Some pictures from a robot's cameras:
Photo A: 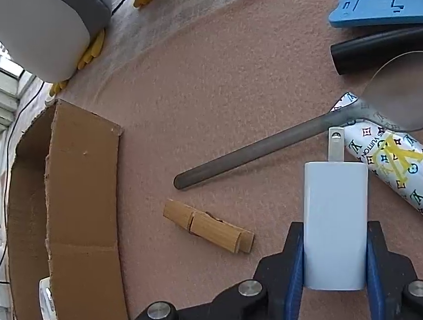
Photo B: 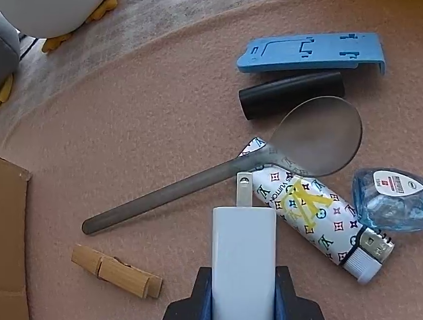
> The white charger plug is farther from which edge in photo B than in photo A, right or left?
right
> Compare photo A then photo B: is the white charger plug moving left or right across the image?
left
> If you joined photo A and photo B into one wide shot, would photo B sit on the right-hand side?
yes
